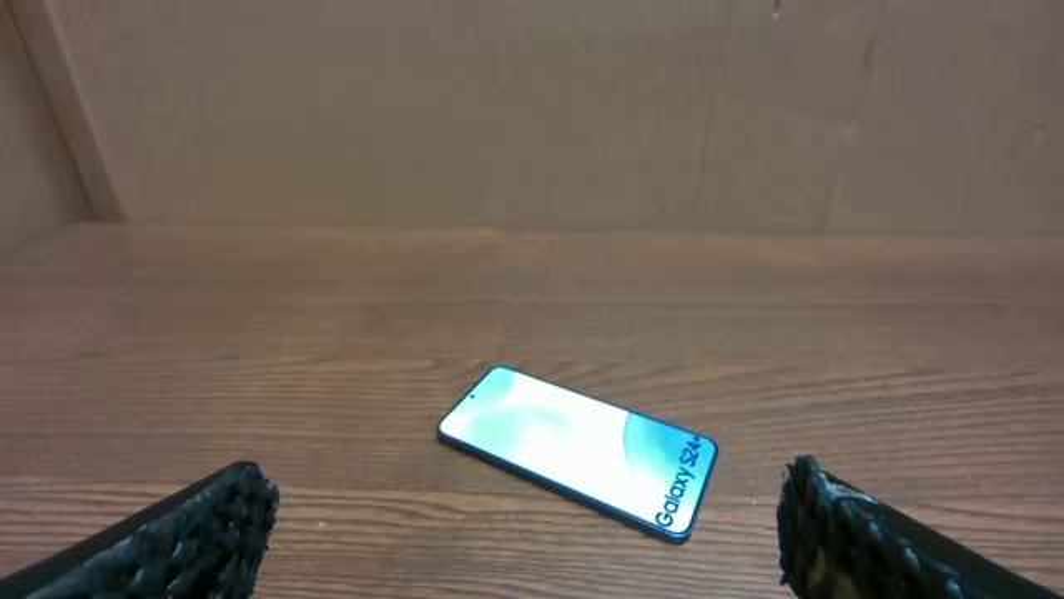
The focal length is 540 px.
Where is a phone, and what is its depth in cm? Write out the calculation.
Position in the image: (622, 463)
Opposite edges: (454, 406), (703, 495)
Size in pixels = sqrt((703 - 454)^2 + (495 - 406)^2) = 264 px
True size: about 15.8 cm
Depth = focal length * true size / size in pixels = 540 * 15.8 / 264 = 32.3 cm
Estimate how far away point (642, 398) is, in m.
0.371
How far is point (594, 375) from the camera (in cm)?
39.3
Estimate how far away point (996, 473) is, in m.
0.311
